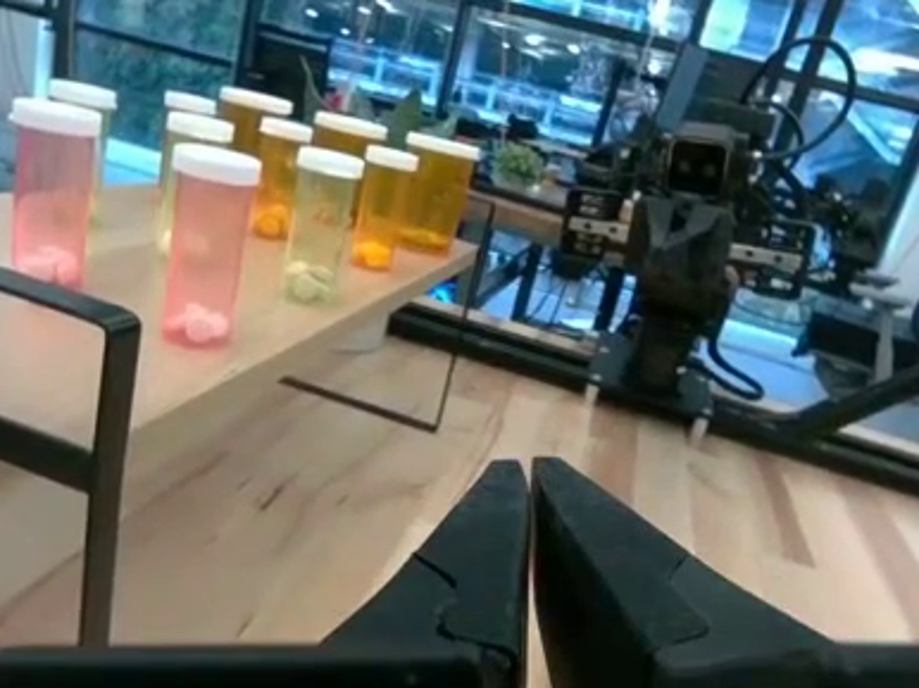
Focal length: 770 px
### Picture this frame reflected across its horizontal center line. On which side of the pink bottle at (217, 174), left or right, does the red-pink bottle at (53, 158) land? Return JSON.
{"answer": "left"}

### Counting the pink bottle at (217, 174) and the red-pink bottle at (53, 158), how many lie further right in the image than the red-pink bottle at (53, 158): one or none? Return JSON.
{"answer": "one"}

